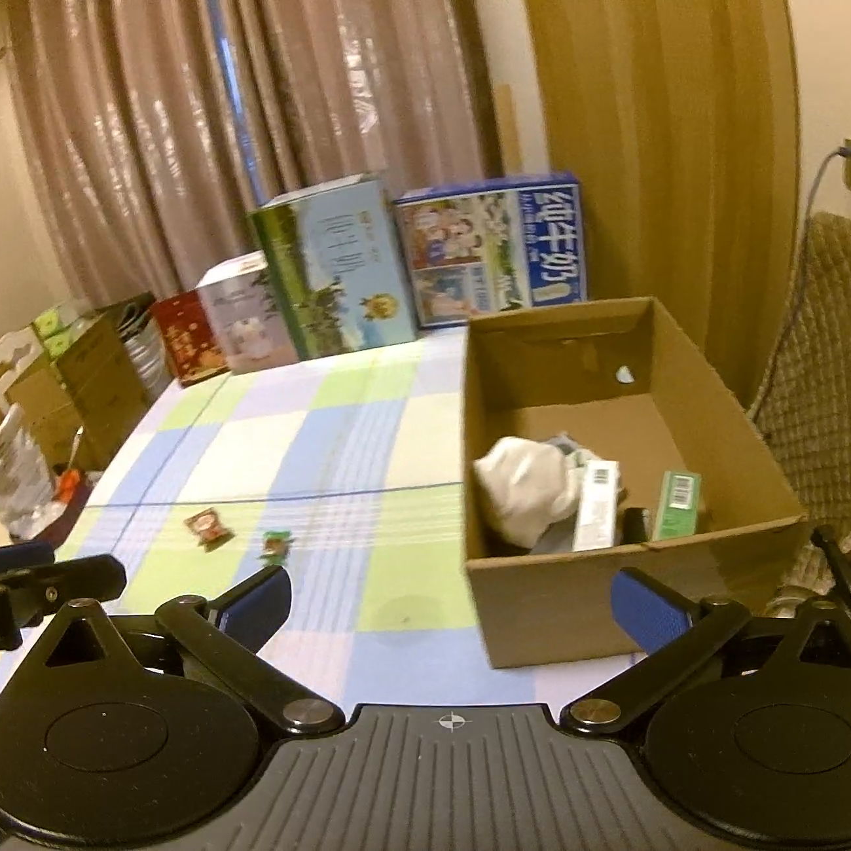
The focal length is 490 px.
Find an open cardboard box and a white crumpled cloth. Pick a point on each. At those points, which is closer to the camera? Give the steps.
Open cardboard box: pixel (766, 462), depth ≈ 28.4 cm
White crumpled cloth: pixel (525, 486), depth ≈ 36.9 cm
Depths: 28.4 < 36.9
Closer to the camera: open cardboard box
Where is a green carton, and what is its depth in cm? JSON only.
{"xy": [679, 505], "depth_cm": 36.1}
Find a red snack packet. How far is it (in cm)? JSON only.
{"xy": [208, 527], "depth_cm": 50.5}
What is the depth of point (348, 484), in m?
0.544
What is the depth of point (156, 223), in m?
1.417
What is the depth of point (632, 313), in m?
0.499
